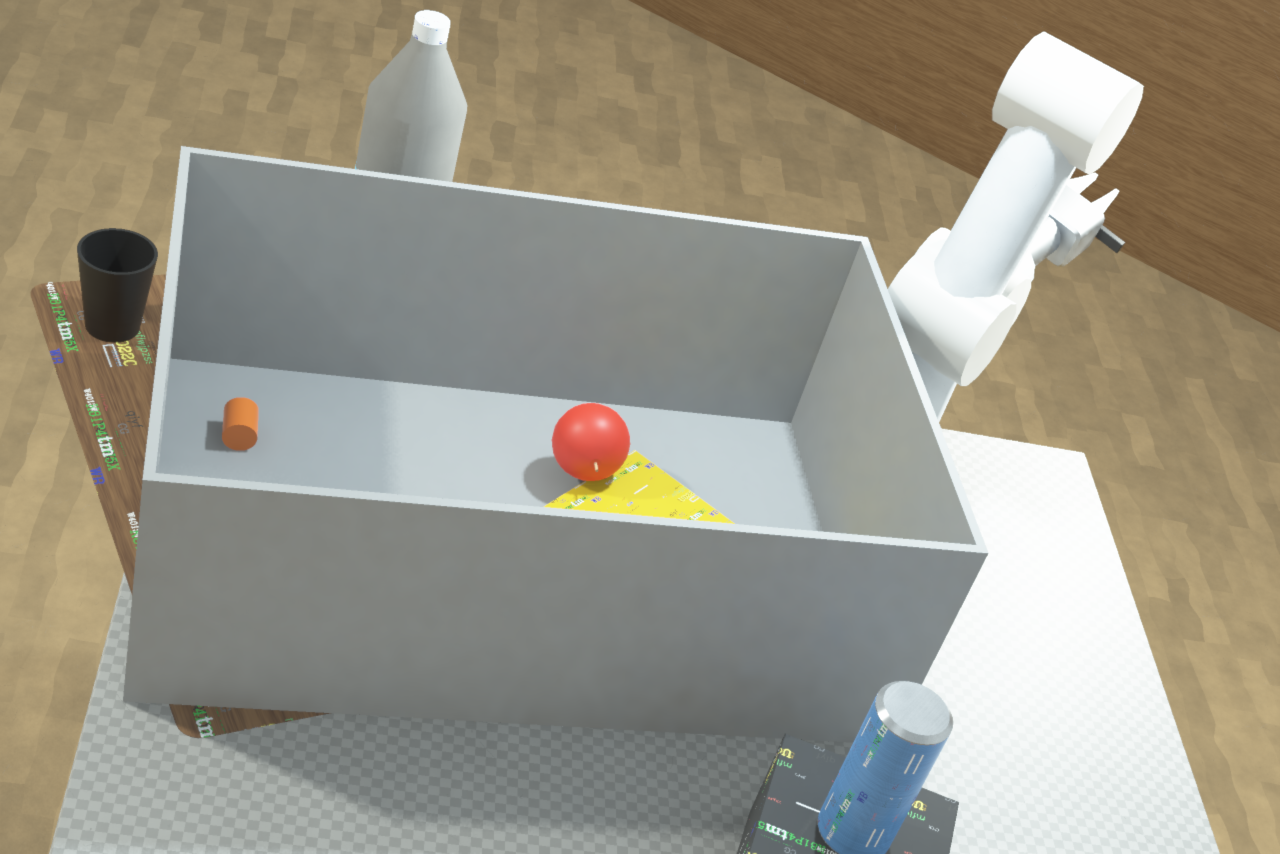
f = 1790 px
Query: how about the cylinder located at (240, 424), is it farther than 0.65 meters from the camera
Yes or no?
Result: yes
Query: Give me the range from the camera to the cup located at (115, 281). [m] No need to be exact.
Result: about 1.5 meters
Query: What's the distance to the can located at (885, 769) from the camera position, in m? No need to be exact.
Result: about 1.2 meters
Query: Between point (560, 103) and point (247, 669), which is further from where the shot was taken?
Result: point (560, 103)
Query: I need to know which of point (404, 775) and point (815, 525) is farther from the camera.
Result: point (815, 525)
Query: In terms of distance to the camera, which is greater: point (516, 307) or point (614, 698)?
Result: point (516, 307)
